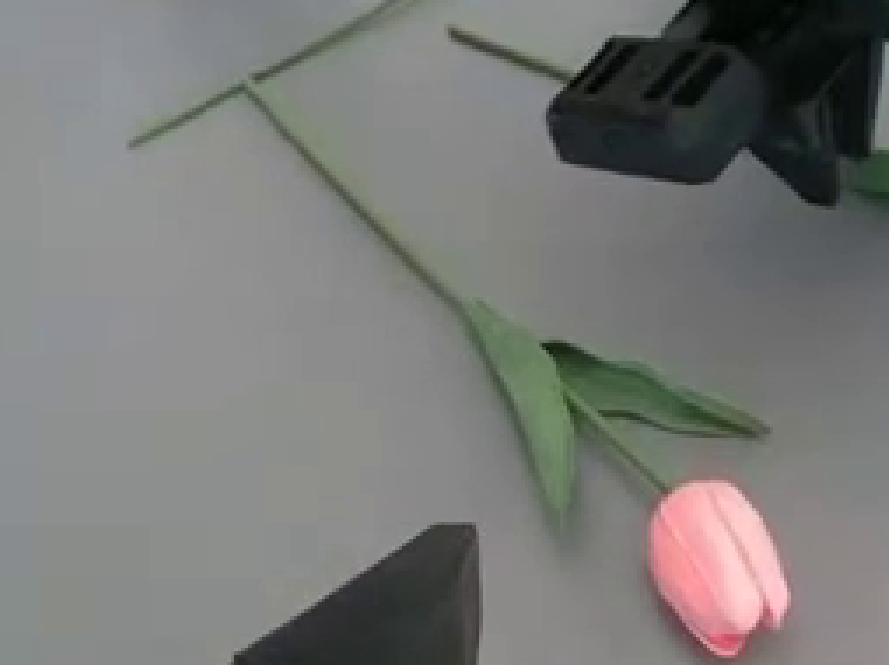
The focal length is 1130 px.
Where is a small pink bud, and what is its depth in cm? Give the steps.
Pixel: (719, 572)
Edge pixels: (669, 492), (758, 626)
Span in the image = sqrt((758 - 669)^2 + (626 - 492)^2) = 161 px
Real span ≈ 4.3 cm
Distance from the camera = focal length * real span / span in the image = 1130 * 4.3 / 161 = 30.2 cm
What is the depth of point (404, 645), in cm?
7.7
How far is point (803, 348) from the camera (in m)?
0.367
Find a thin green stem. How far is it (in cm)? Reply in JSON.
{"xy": [299, 141], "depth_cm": 45.8}
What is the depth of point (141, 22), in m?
0.524
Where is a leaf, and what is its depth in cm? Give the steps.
Pixel: (624, 386)
Edge pixels: (558, 370), (768, 428)
Span in the image = sqrt((768 - 558)^2 + (428 - 370)^2) = 218 px
Real span ≈ 6.8 cm
Distance from the camera = focal length * real span / span in the image = 1130 * 6.8 / 218 = 35.2 cm
